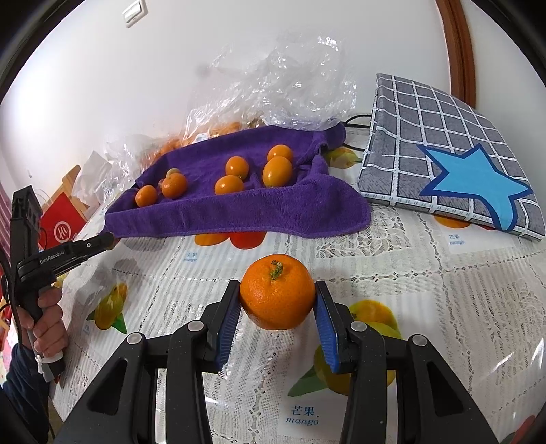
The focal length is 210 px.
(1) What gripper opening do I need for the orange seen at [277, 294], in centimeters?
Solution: I'd estimate 4.0 centimeters.
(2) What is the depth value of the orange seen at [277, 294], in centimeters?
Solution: Depth: 9.9 centimeters.
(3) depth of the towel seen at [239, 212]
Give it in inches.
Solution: 7.6 inches or so.
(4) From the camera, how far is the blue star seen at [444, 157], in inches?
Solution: Somewhere near 7.1 inches.
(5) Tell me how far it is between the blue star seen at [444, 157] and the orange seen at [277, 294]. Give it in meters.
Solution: Somewhere around 0.248 meters.
